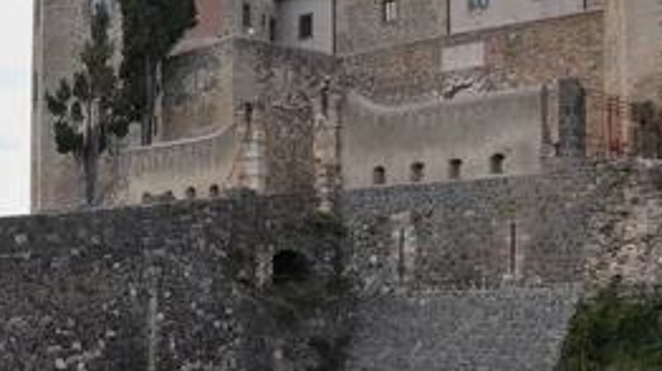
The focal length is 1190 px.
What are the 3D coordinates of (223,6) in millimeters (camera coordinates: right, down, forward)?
(-3322, -5498, 37032)

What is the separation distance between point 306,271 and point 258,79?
10.9 m

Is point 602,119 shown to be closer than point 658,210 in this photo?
No

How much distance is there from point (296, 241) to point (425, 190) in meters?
2.61

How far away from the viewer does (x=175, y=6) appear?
32691 millimetres

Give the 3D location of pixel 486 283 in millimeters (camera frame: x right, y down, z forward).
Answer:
(2653, 1694, 20507)

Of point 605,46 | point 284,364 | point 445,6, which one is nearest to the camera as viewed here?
point 284,364

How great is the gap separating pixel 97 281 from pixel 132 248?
90 centimetres

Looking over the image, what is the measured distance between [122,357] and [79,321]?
3.34 feet

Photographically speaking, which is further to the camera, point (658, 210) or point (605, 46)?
point (605, 46)

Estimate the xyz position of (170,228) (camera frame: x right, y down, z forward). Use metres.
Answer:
(-2.72, 0.72, 20.04)

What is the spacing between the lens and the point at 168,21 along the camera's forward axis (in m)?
32.6

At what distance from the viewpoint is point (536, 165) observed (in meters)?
22.2

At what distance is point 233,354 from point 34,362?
4231mm

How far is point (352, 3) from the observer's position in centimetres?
3701

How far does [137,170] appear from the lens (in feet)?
97.7

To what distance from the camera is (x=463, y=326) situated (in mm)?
20459

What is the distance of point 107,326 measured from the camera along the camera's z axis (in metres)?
18.8

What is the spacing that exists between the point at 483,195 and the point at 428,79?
11227 mm

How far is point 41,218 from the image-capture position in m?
18.3

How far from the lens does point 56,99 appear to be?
36920mm

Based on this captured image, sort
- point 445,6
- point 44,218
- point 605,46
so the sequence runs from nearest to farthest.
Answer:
1. point 44,218
2. point 605,46
3. point 445,6
